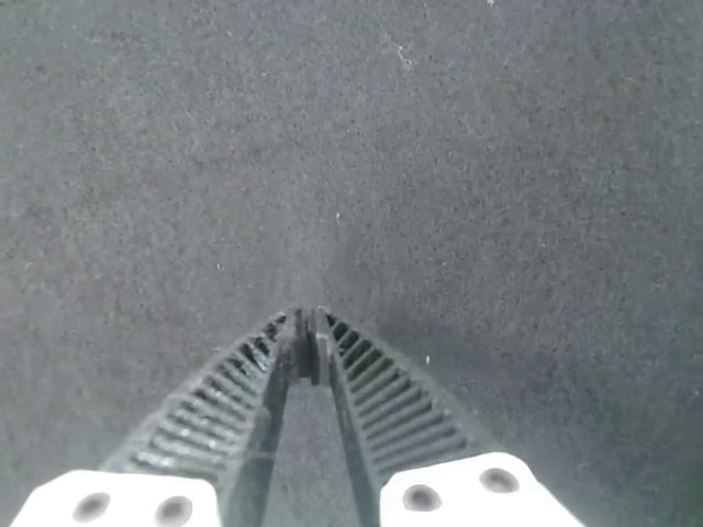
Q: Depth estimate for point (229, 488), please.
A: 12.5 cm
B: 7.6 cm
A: B
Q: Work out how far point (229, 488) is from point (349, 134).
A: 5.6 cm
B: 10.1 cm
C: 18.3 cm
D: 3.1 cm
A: B
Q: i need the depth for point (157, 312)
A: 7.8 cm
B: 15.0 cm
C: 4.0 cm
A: B
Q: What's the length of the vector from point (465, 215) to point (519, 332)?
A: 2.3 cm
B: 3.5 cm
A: B
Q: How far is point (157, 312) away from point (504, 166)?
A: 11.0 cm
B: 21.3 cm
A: A
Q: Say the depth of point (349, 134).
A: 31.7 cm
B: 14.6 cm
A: B
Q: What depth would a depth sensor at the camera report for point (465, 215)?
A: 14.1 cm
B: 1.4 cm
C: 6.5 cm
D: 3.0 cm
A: A
